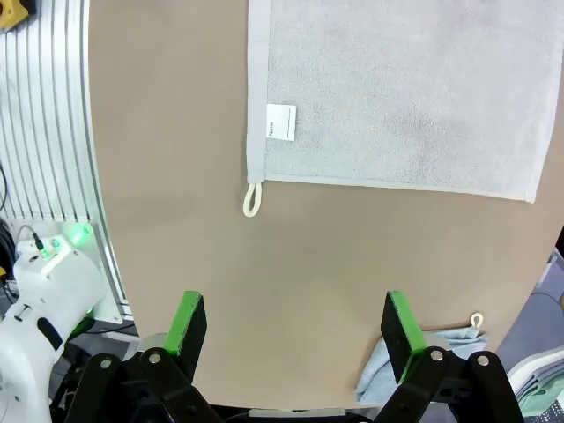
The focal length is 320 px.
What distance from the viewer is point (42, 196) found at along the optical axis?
0.467 meters

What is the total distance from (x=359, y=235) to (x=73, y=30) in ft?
1.617

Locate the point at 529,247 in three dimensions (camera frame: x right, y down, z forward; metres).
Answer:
(0.335, 0.039, 0.344)

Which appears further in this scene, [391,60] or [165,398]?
[391,60]

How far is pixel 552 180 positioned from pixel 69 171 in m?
0.708

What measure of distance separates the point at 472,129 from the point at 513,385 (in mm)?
661

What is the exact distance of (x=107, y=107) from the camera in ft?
0.883

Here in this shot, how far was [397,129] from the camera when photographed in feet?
0.915

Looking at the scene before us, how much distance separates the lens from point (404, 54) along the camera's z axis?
245 millimetres

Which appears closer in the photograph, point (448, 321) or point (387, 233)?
point (387, 233)

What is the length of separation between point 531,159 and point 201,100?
36.3cm

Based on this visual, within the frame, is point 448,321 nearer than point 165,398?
No

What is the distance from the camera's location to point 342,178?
0.995 ft

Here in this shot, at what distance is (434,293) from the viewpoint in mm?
376

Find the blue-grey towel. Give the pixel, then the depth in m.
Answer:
(380, 374), 0.427 m

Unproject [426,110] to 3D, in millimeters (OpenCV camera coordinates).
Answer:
(134, -102, 269)

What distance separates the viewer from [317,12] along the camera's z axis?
0.231 meters

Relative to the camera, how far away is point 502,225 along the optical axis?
0.327 meters
